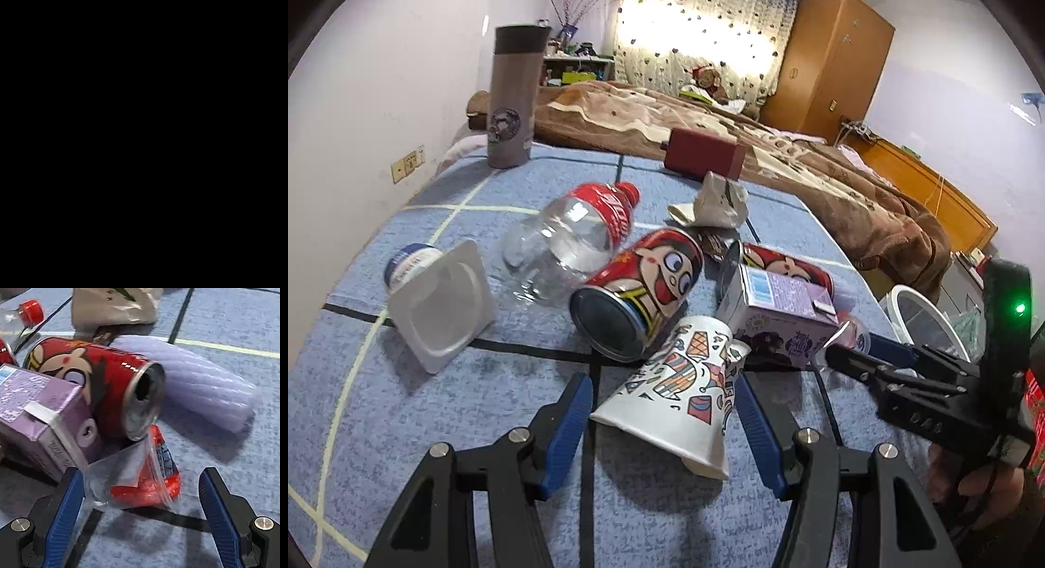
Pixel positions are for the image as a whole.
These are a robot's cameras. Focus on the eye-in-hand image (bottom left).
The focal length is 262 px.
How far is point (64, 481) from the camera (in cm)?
10.3
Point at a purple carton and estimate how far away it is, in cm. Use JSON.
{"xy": [35, 413], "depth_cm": 11.4}
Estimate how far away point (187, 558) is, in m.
0.110
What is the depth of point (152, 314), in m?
0.241
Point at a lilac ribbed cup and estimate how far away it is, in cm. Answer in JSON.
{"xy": [195, 383], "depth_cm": 15.1}
